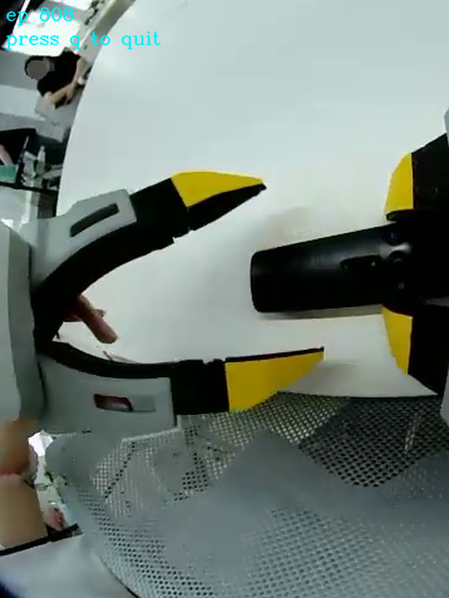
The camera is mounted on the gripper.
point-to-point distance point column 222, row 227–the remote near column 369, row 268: 4.5 in
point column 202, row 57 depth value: 7.8 in
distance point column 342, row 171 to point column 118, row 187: 11.5 in
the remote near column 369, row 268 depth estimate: 4.3 in
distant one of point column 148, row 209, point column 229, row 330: point column 229, row 330
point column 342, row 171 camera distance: 5.0 in
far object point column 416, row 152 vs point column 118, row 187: point column 118, row 187
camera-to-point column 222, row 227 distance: 7.5 in
